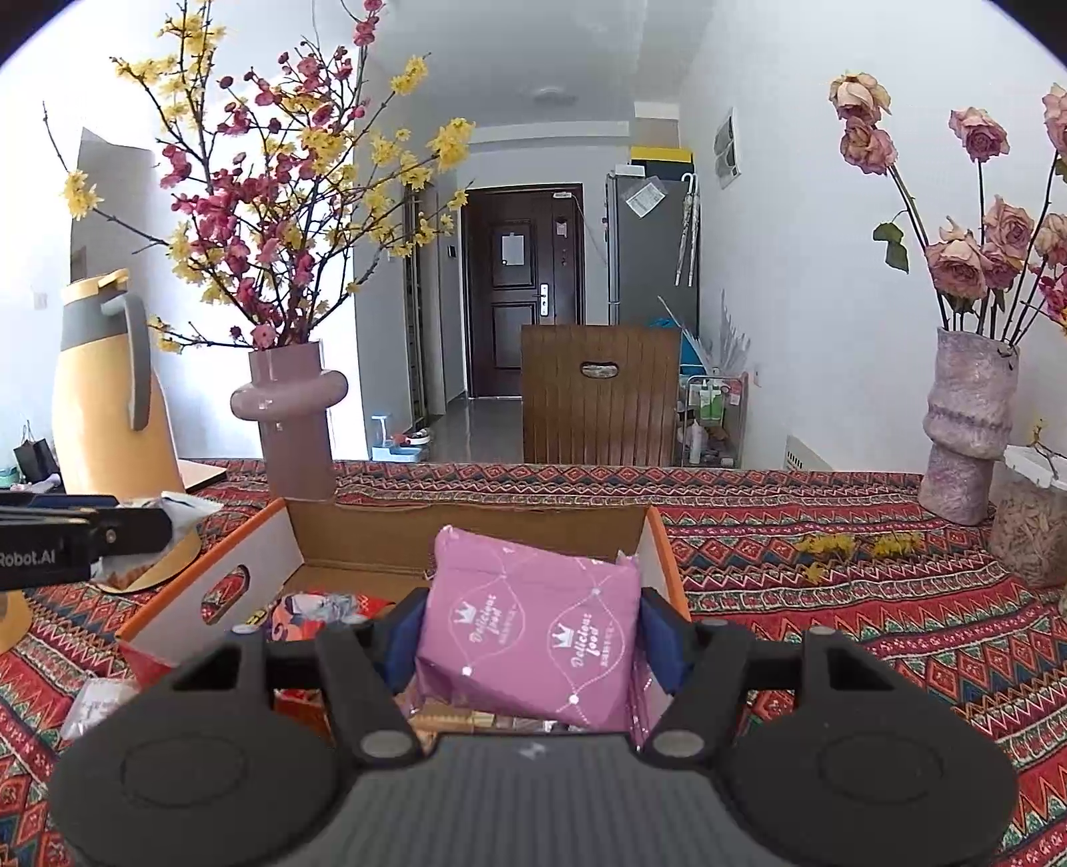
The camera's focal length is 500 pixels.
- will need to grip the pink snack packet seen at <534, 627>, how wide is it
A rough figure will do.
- Just about 0.05m.
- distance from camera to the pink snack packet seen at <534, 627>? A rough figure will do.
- I'd estimate 0.12m.
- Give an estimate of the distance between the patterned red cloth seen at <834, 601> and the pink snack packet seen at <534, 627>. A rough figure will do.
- Estimated: 0.35m.
